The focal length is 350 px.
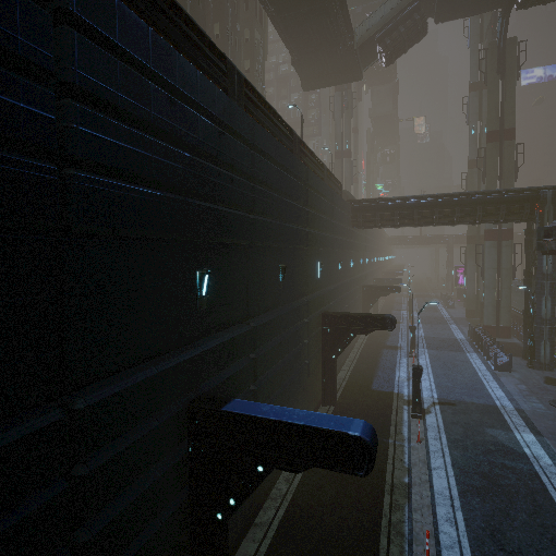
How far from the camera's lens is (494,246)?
33506mm

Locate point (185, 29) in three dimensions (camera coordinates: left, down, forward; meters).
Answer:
(2.06, -5.50, 7.55)

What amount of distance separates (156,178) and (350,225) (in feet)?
76.0

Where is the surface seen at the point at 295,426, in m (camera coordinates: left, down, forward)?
(-0.30, 2.62, 6.22)

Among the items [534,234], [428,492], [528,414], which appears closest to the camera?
[428,492]

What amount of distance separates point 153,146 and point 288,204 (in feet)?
24.8

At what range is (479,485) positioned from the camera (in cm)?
1243

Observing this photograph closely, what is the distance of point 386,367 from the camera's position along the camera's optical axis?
82.2 ft

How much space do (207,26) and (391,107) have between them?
56.1m

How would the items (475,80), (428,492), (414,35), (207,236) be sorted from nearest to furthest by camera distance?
(207,236), (428,492), (414,35), (475,80)

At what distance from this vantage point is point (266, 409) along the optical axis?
22.2ft

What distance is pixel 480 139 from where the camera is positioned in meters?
42.3

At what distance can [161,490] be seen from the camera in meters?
6.32

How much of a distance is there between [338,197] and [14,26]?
2033 cm

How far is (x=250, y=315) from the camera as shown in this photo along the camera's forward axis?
34.2 feet

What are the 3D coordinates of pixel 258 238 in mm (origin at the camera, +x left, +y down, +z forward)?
(603, -1192, 10426)

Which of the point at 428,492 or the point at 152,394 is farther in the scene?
the point at 428,492

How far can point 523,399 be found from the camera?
19.8 m

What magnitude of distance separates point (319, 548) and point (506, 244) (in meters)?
32.4

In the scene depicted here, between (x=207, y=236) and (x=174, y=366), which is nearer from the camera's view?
(x=174, y=366)

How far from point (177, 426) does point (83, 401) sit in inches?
95.0

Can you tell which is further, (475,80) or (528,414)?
(475,80)

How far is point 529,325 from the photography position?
2687 centimetres
